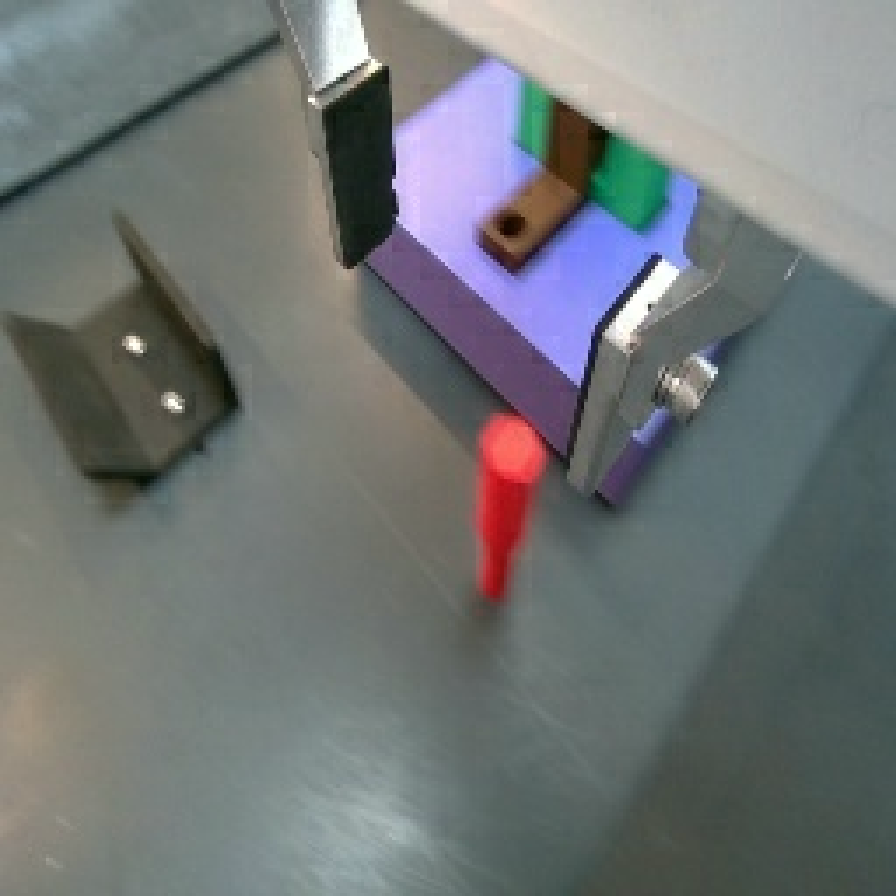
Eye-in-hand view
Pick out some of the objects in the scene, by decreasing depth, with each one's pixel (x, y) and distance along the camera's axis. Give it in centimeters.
black metal bracket: [141, 383], 34.6 cm
brown plastic part: [547, 201], 32.7 cm
green block: [628, 180], 31.9 cm
purple block: [526, 334], 29.6 cm
red peg: [512, 456], 20.8 cm

